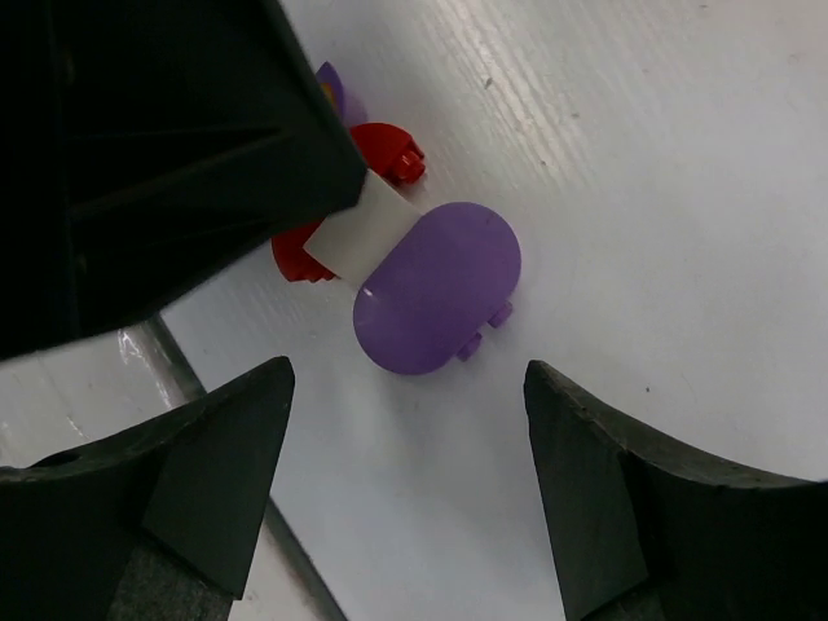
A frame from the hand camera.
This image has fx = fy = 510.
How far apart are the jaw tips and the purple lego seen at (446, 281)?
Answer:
1.3 inches
